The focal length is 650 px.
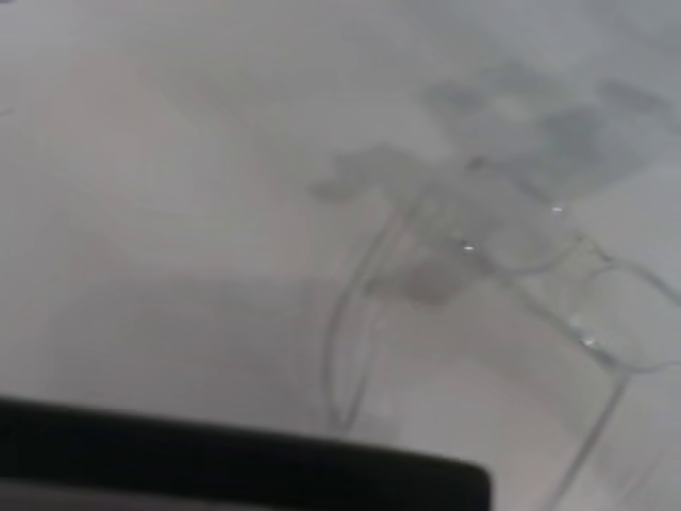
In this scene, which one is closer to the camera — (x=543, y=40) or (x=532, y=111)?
(x=532, y=111)

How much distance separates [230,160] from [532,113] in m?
0.231

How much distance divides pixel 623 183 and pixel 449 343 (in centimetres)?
20.9

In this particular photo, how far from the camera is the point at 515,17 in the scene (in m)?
0.525

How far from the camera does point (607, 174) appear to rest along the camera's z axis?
1.432ft

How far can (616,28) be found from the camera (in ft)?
1.890

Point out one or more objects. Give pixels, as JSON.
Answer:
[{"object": "case", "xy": [246, 468]}]

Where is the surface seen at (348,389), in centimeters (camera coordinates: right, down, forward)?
(0.6, 5.5, 27.5)

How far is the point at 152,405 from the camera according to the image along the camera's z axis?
0.243m

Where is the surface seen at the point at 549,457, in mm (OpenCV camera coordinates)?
(95, 88, 289)

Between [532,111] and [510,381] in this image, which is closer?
[510,381]

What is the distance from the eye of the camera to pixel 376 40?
1.438 ft

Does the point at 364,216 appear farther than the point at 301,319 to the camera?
Yes

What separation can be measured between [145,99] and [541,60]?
310 mm

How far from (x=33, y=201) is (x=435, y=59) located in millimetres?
286

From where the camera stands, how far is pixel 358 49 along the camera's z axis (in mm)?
425

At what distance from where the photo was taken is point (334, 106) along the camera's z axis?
1.254 ft

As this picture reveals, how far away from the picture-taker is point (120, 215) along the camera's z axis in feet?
0.945
